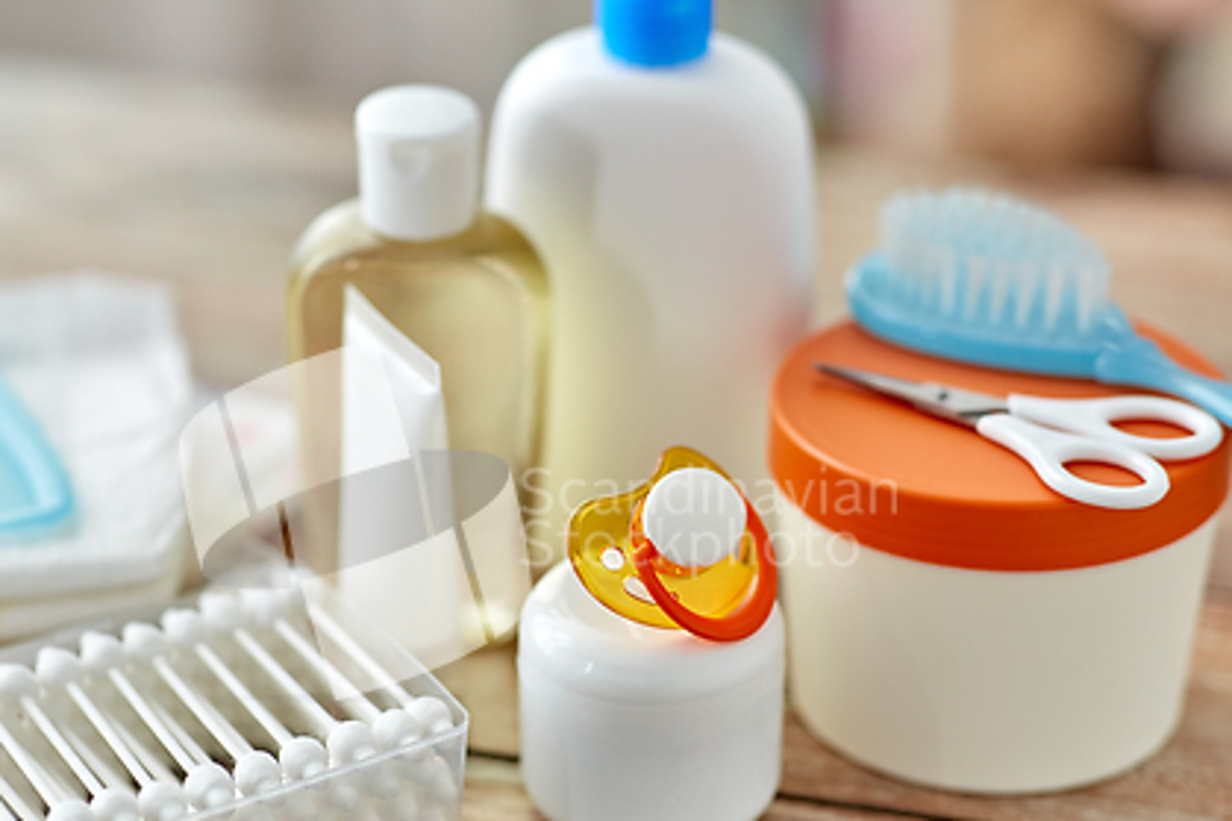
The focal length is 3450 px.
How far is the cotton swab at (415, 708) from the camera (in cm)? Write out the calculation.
Edges: (309, 615), (450, 725)
Actual span ≈ 3.9 cm
Apparent span = √((450 - 309)² + (725 - 615)²) = 179 px
Depth = focal length · actual span / apparent span = 3450 · 3.9 / 179 = 75.2 cm
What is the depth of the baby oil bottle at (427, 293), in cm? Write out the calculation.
Edges: (450, 90), (453, 447)
Actual span ≈ 8.3 cm
Apparent span = √((453 - 450)² + (447 - 90)²) = 357 px
Depth = focal length · actual span / apparent span = 3450 · 8.3 / 357 = 80.2 cm
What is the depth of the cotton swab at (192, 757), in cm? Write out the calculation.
Edges: (92, 631), (219, 804)
Actual span ≈ 4.6 cm
Apparent span = √((219 - 92)² + (804 - 631)²) = 215 px
Depth = focal length · actual span / apparent span = 3450 · 4.6 / 215 = 73.8 cm
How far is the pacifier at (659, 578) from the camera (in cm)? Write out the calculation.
Edges: (567, 544), (772, 544)
Actual span ≈ 4.4 cm
Apparent span = 772 - 567 = 205 px
Depth = focal length · actual span / apparent span = 3450 · 4.4 / 205 = 74.0 cm
